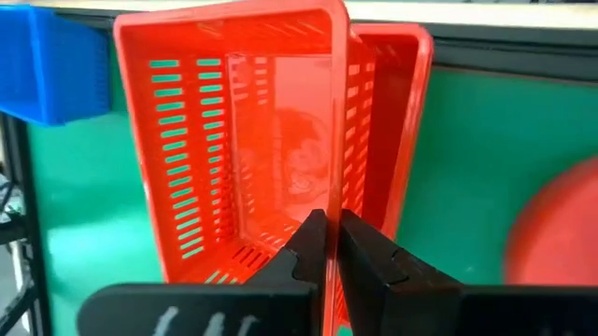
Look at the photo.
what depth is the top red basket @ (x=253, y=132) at 0.188 m.
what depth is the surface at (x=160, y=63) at 0.148 m.
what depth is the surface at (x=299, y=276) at 0.060 m.
